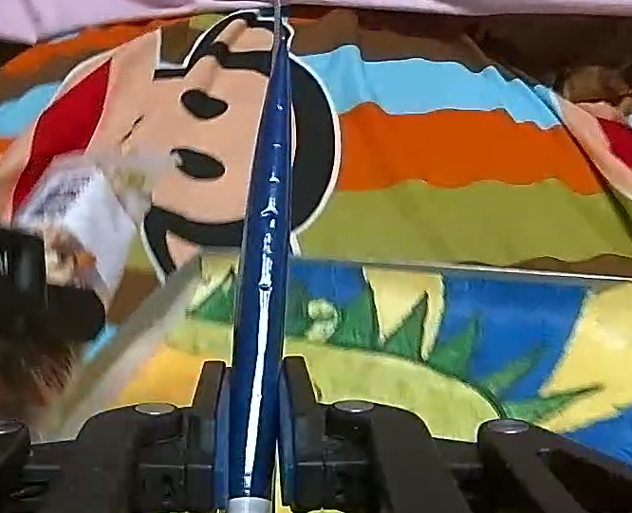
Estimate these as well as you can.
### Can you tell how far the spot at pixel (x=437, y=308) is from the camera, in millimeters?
460 mm

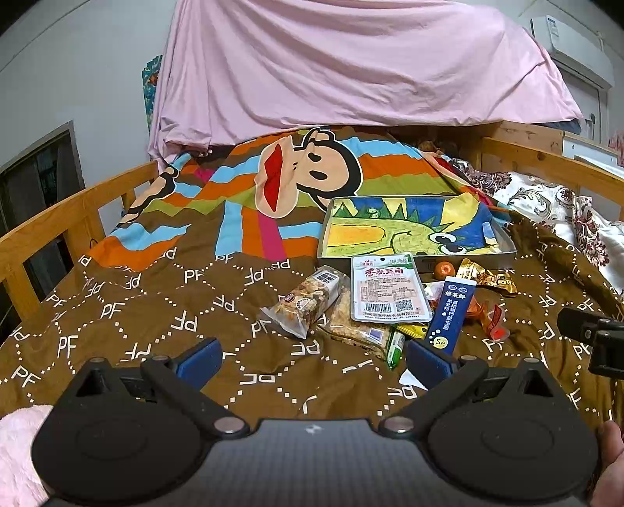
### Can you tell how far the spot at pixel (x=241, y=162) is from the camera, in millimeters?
777 mm

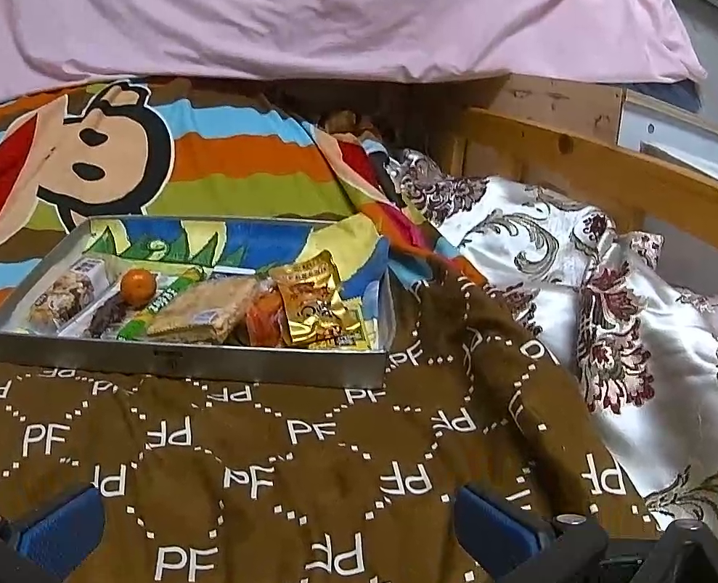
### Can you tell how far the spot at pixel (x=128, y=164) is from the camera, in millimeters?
687 mm

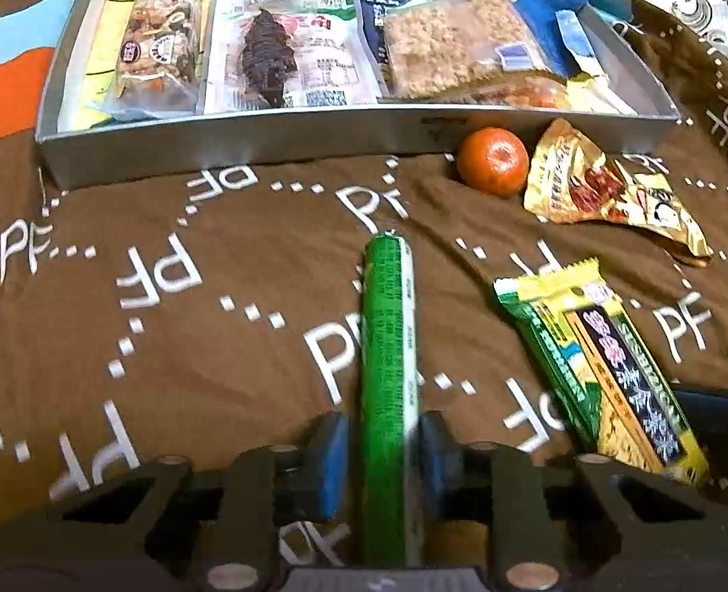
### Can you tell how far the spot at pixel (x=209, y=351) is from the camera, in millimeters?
156 mm

